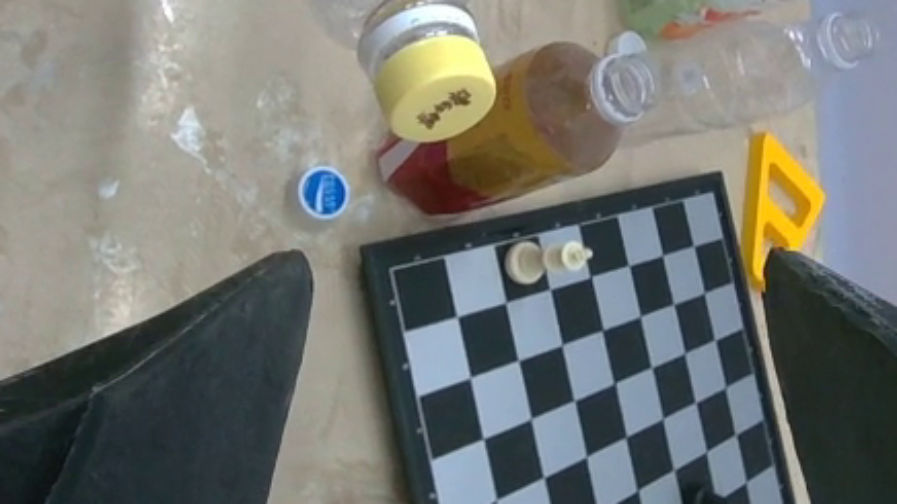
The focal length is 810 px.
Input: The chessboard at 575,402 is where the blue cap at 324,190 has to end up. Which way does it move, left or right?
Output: right
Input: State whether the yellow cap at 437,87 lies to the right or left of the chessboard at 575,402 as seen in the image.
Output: left
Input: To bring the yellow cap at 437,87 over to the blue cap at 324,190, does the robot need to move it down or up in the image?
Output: down
